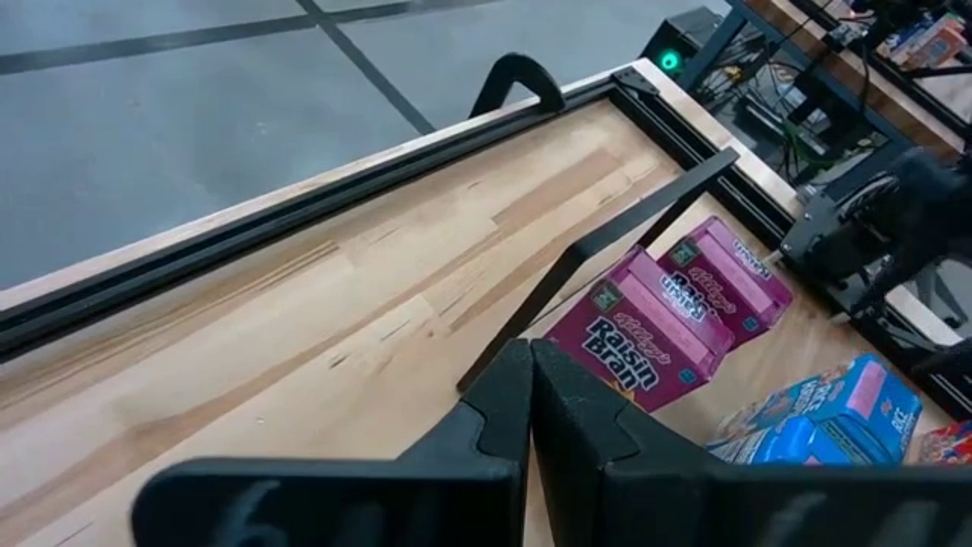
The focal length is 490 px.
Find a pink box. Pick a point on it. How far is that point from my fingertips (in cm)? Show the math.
Where the fingertips would meet: at (534, 364), depth ≈ 11.0 cm
Pink box: at (635, 331), depth ≈ 26.2 cm
Forward = object depth − fingertip depth = 26.2 − 11.0 = 15.2 cm
Right of the fingertips ≈ 6.8 cm
Down from the fingertips ≈ 1.0 cm
Straight-line distance = √(forward² + right² + down²) = √(15.2² + 6.8² + 1.0²) = 16.7 cm
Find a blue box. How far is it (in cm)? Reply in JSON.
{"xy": [858, 403], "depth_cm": 26.8}
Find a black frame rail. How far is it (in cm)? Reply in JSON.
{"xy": [55, 313], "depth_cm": 29.6}
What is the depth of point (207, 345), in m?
0.328
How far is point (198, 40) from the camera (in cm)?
172.9
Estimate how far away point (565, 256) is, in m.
0.244
